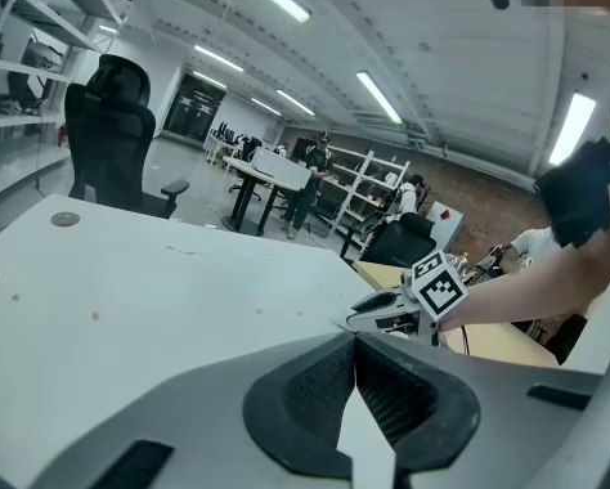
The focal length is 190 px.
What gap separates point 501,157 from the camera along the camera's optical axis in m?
2.100

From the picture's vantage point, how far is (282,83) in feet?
14.076

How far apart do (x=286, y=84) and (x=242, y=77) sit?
1.520 metres

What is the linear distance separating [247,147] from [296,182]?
6.971ft

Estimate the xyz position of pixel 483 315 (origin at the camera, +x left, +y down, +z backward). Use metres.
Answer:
(-0.270, 0.118, -0.213)

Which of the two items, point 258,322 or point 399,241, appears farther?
point 399,241

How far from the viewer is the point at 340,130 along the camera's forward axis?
15.520 feet

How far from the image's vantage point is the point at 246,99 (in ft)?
16.826

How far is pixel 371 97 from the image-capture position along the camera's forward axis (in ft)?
10.081

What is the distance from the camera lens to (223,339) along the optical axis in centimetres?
23.2

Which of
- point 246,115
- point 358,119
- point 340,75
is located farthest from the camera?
point 246,115

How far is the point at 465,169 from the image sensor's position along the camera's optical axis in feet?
8.912

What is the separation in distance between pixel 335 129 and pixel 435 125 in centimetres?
281.6

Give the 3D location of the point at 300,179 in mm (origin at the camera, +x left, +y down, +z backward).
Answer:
(70, -784, -2302)

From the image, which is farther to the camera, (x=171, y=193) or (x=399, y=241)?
(x=399, y=241)

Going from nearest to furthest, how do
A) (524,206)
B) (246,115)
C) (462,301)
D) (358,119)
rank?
1. (462,301)
2. (524,206)
3. (358,119)
4. (246,115)

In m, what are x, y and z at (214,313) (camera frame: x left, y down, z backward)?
(0.128, 0.095, -0.263)

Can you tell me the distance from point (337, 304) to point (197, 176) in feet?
14.361

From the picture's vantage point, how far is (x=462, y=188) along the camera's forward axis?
2728 millimetres

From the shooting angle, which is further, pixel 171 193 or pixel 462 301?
pixel 171 193

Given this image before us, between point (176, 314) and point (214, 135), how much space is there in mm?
6646

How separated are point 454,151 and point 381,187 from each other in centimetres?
171.4

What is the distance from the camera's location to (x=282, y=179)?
2253mm
